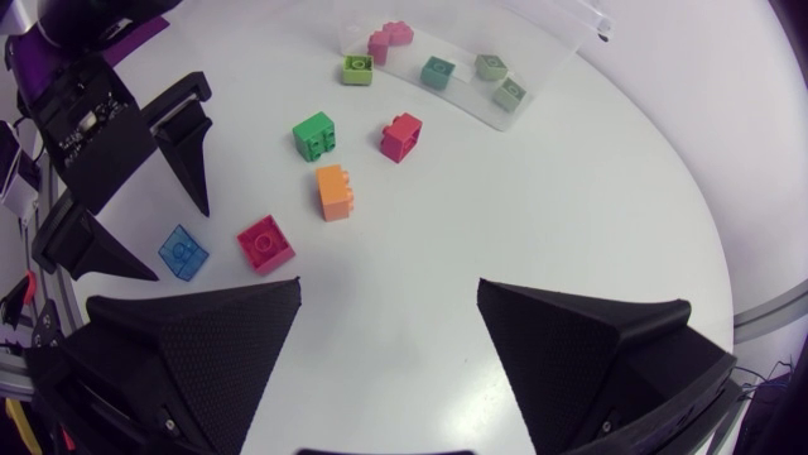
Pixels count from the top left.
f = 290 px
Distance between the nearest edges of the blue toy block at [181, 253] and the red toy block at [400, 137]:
0.173m
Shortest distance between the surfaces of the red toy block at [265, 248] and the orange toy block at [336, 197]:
0.034m
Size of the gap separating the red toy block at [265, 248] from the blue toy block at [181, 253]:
0.033m
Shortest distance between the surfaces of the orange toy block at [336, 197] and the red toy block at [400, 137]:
0.049m
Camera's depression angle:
66 deg
